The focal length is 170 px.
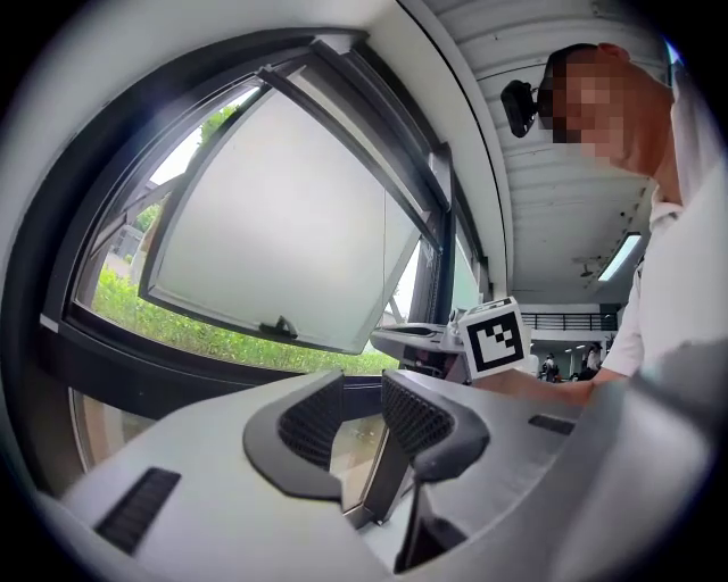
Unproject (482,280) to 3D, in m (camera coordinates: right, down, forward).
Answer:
(1.610, -0.117, 2.019)

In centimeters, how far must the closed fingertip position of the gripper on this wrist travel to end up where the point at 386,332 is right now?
12.5

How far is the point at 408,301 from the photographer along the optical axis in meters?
0.738

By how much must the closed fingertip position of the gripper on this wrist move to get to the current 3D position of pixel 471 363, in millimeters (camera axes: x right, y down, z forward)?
(101, 21, 37)

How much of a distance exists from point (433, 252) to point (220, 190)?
78.5 cm

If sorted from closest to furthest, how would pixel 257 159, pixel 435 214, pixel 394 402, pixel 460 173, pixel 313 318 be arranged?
pixel 394 402 < pixel 257 159 < pixel 313 318 < pixel 435 214 < pixel 460 173

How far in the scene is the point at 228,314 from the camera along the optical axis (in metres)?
0.420

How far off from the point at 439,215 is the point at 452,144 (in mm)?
803

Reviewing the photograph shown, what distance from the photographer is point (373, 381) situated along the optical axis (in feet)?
1.228

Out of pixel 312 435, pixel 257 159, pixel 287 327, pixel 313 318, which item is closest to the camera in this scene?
pixel 312 435

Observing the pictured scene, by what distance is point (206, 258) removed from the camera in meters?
0.357

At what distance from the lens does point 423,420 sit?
0.065m

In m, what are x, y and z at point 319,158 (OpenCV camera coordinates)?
(-0.136, -0.411, 0.455)

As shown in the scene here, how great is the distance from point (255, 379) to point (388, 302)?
0.627 metres

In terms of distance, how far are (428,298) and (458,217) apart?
1265 millimetres

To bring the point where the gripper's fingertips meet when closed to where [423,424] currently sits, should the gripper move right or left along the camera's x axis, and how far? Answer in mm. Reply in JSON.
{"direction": "right", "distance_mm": 20}

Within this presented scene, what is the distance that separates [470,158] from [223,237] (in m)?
1.619

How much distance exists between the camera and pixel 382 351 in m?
0.221

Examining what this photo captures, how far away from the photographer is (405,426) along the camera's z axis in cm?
7.7

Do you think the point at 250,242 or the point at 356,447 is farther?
the point at 356,447

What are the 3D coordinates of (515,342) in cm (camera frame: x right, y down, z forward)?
(14.9, 5.2, 13.0)

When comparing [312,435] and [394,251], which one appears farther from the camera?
[394,251]

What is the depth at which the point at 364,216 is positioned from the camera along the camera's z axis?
0.620 m

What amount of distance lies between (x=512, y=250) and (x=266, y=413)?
2862 millimetres

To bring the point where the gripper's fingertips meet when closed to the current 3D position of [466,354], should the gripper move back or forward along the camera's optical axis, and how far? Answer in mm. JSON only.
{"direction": "forward", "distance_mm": 40}

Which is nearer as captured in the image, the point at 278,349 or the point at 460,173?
the point at 278,349

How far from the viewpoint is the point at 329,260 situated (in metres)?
0.582
